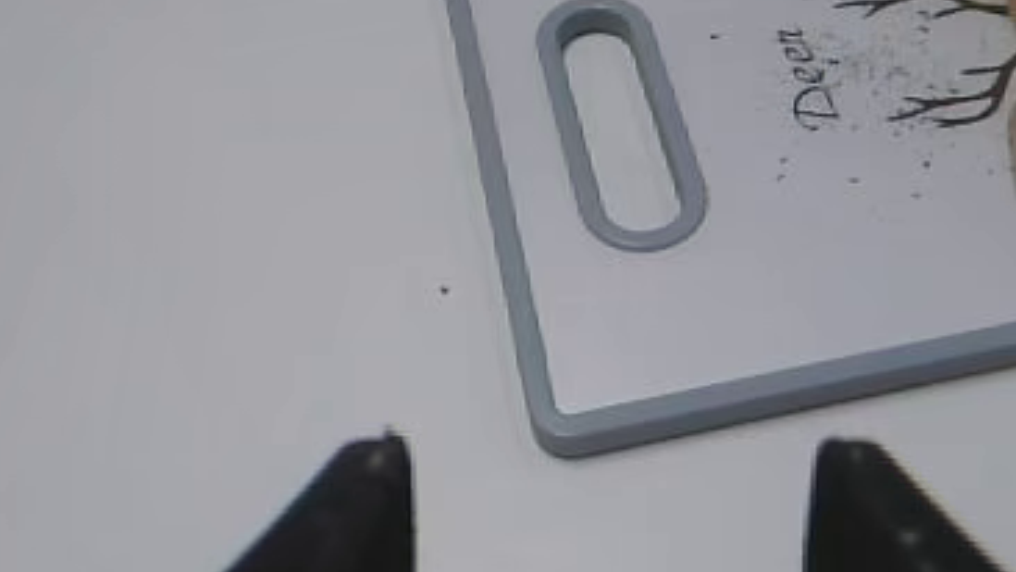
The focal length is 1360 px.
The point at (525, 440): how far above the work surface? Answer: 0.0cm
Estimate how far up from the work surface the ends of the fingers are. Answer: 22.5cm
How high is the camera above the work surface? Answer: 33.9cm
